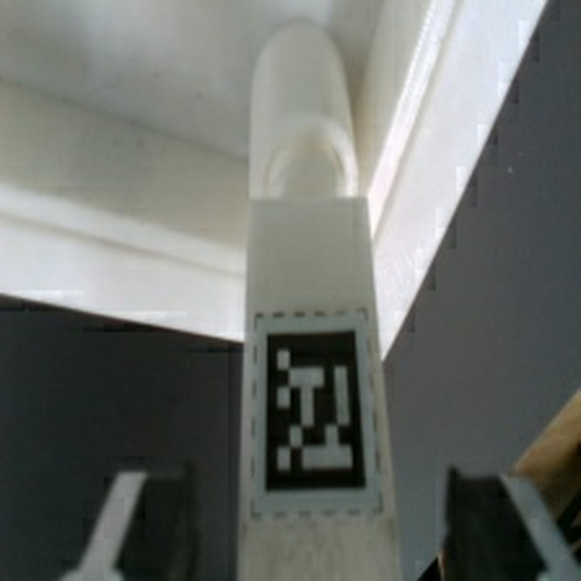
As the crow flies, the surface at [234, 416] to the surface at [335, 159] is 143 millimeters.
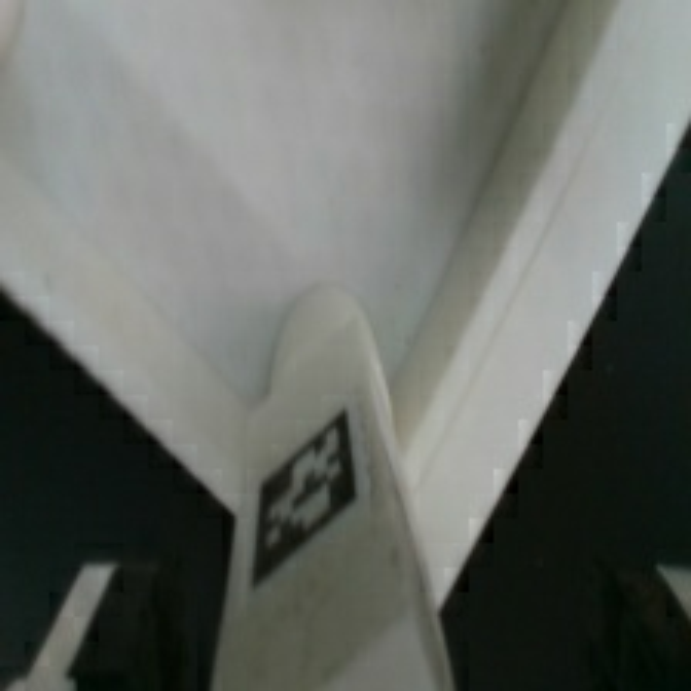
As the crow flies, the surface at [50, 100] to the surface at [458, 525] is 129 millimeters.
